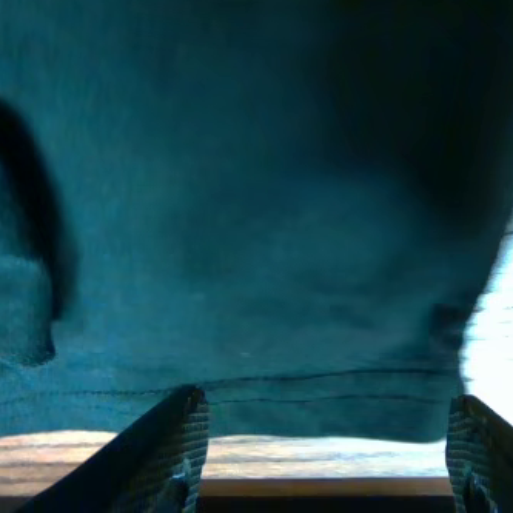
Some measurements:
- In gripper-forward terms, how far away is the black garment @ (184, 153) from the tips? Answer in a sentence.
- Counting only the direction the gripper points, the black garment @ (184, 153) is ahead of the jaw tips by 1.6 cm.
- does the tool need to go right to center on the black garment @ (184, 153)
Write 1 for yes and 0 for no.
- 0
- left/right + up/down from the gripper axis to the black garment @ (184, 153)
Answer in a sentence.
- To line the gripper up with the black garment @ (184, 153) in its own frame, it should move 2.5 cm left and 4.6 cm up.
